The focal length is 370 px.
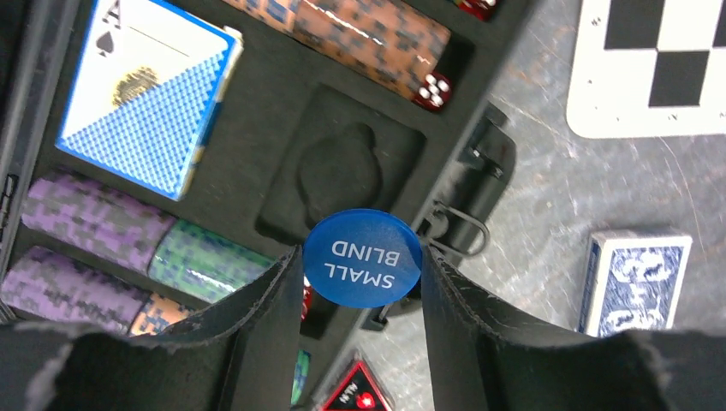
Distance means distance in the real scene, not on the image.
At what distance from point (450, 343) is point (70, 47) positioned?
21.8 cm

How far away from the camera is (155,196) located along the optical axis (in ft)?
0.667

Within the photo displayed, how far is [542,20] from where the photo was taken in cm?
23.6

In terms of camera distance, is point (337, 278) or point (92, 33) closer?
point (337, 278)

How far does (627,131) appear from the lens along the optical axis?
0.844ft

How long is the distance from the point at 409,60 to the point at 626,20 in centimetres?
16.8

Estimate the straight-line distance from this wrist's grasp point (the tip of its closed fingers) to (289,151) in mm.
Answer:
90

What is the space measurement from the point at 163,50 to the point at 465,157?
0.163m

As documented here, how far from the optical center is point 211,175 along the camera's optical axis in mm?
202

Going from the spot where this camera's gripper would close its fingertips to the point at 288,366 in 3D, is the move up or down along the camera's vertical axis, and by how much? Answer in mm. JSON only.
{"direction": "down", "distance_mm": 26}

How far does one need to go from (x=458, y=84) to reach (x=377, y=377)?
23.8 centimetres

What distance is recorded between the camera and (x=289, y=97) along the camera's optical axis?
0.630 ft

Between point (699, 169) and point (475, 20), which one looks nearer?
point (475, 20)

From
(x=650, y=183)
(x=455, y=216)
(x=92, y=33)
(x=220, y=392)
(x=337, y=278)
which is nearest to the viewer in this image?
(x=220, y=392)

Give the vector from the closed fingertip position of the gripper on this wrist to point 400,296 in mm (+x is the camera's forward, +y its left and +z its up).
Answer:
(3, -15, -18)

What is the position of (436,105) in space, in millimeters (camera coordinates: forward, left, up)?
(201, -36, 55)

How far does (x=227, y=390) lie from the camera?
2.33 inches

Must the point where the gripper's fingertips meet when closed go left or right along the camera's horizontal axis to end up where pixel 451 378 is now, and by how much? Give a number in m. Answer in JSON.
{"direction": "right", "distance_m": 0.022}

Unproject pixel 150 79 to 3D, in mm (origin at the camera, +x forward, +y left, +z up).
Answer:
(179, 106, 62)

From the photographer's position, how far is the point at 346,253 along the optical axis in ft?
0.472

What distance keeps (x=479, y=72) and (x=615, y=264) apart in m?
0.180

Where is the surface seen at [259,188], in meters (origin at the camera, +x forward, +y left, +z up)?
(0.205, 0.060, 0.010)

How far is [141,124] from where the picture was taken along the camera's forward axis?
0.185 meters

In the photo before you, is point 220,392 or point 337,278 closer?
point 220,392

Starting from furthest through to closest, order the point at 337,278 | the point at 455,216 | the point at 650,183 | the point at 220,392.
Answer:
the point at 650,183
the point at 455,216
the point at 337,278
the point at 220,392

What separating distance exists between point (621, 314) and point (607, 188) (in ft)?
0.319

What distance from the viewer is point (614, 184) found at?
0.269 m
